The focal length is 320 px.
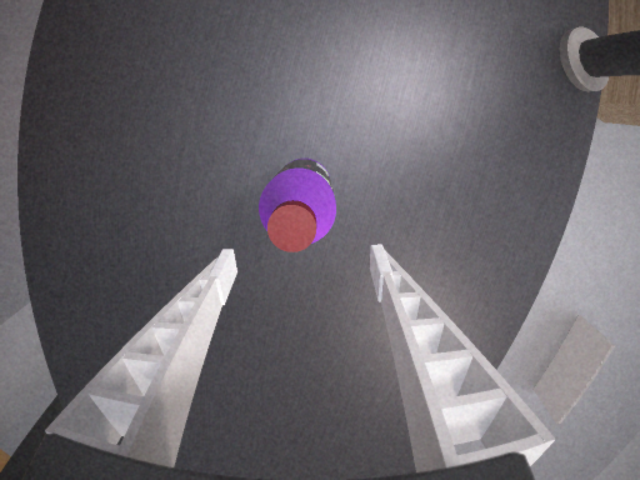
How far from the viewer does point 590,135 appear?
32.2cm

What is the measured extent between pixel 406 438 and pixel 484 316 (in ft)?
0.907

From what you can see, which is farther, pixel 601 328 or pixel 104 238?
pixel 601 328

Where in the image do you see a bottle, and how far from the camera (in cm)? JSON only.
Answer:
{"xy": [295, 215], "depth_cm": 19.2}

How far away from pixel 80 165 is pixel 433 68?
451mm

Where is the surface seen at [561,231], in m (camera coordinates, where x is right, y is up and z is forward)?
(0.343, 0.012, 0.368)

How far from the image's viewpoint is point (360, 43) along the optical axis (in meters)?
0.299

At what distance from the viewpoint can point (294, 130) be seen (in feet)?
1.085

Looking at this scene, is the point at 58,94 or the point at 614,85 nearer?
the point at 58,94

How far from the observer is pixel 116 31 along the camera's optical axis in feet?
0.927

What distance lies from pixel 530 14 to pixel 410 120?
0.761 ft

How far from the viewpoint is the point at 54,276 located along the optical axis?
39.1cm

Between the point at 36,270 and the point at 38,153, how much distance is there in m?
0.196

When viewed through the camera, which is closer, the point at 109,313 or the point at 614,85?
the point at 109,313

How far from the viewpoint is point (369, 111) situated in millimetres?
324

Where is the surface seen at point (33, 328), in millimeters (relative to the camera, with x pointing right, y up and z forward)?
(-1505, -462, 1175)

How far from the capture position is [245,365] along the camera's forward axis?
1.424ft

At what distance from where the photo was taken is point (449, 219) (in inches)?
14.29
